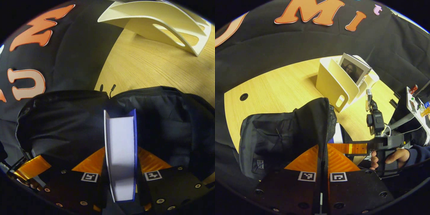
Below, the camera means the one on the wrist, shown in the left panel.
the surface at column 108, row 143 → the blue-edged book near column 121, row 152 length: 1.9 cm
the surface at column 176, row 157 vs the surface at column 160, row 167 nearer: the surface at column 160, row 167
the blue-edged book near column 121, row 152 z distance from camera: 10.0 cm
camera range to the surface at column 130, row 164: 9.3 cm
